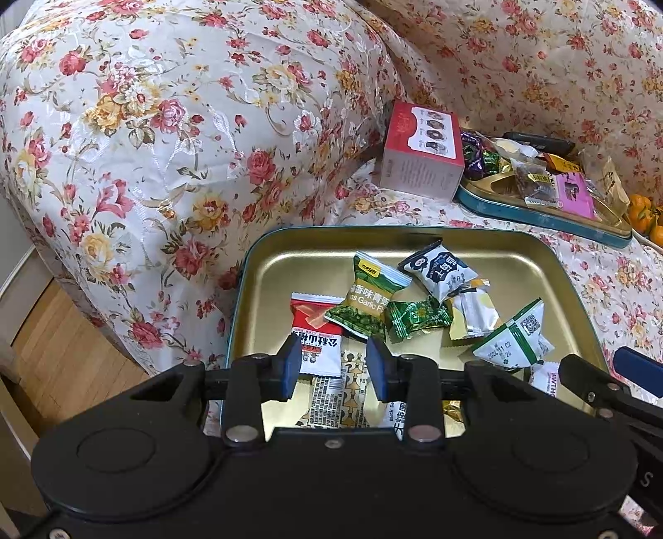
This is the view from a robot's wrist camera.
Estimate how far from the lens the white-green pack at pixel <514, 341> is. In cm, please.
The scene depth at the white-green pack at pixel <514, 341> is 19.6 cm.
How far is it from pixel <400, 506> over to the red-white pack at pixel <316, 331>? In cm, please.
The actual distance between pixel <400, 506> and the red-white pack at pixel <316, 331> is close to 19.5 cm.
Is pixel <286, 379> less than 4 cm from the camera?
No
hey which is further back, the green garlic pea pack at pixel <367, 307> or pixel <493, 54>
Comparing how far the green garlic pea pack at pixel <367, 307> and pixel <493, 54> are from the camera, the farther is pixel <493, 54>.
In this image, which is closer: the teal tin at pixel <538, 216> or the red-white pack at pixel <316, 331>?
Of the teal tin at pixel <538, 216> and the red-white pack at pixel <316, 331>, the shallower in depth is the red-white pack.
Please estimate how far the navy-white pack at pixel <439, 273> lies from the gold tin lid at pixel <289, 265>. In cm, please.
Measured point to point, the navy-white pack at pixel <439, 273> and the gold tin lid at pixel <289, 265> are 13.8 cm apart.
